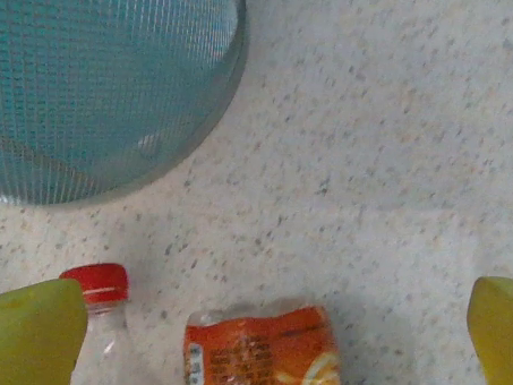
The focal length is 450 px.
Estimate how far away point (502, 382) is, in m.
0.082
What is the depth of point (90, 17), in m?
0.135
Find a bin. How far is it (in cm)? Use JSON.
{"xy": [65, 30], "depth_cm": 13.0}
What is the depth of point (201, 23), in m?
0.191
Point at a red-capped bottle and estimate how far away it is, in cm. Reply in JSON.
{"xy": [99, 294], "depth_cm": 18.9}
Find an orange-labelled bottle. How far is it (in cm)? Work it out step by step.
Location: (262, 358)
Opposite edges: (184, 351), (338, 351)
Span in the image = 338 - 184 = 154 px
True span ~ 5.7 cm
Depth = focal length * true span / span in the image = 450 * 5.7 / 154 = 16.7 cm
